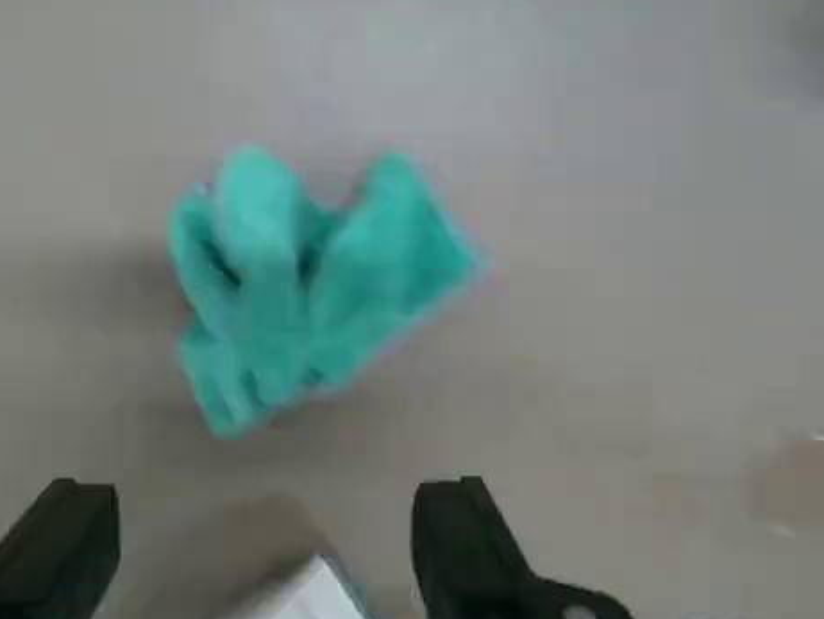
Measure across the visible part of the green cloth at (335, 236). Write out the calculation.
Physical span ≈ 12.2 cm
Edge pixels: (181, 341), (421, 179)
Span in the image = sqrt((421 - 181)^2 + (341 - 179)^2) = 290 px
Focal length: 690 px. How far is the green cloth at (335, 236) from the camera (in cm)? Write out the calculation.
Distance from the camera = focal length * physical span / span in the image = 690 * 12.2 / 290 = 29.0 cm
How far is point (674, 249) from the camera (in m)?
0.317
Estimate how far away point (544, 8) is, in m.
0.299
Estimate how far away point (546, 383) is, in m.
0.328
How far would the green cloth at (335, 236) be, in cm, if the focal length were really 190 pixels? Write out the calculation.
Distance from the camera = focal length * physical span / span in the image = 190 * 12.2 / 290 = 8.0 cm
